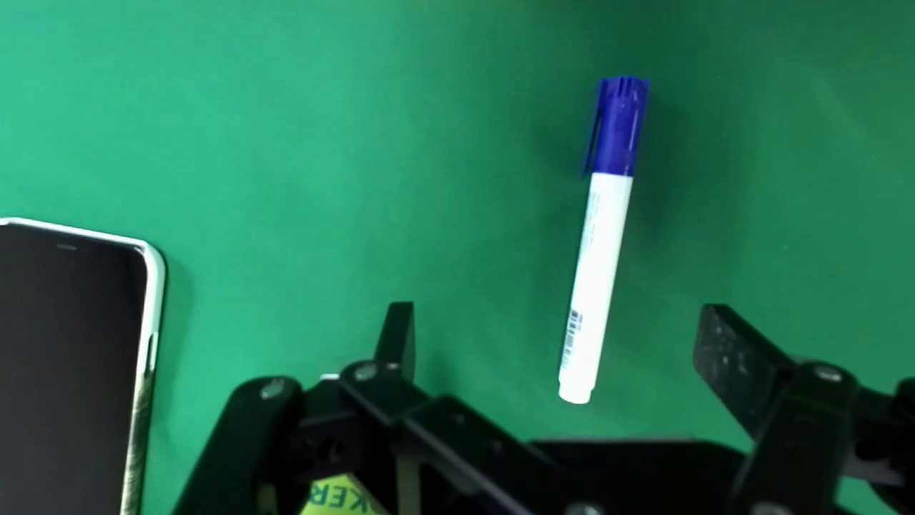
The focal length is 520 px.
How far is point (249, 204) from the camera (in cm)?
21.8
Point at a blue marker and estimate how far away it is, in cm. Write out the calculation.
Position in the image: (624, 90)
Edges: (569, 401), (625, 76)
Apparent size = sqrt((625 - 569)**2 + (401 - 76)**2) = 330 px
Physical size ~ 13.2 cm
Distance = focal length * physical size / apparent size = 520 * 13.2 / 330 = 20.8 cm
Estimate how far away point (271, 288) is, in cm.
22.2
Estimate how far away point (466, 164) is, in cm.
21.5
